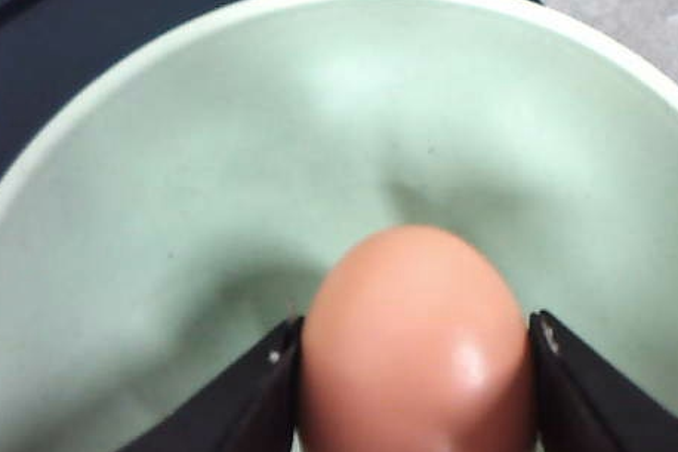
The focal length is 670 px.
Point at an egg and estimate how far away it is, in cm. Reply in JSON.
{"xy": [419, 405], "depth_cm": 9.7}
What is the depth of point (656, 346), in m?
0.130
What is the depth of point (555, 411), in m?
0.105
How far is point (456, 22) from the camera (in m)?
0.114
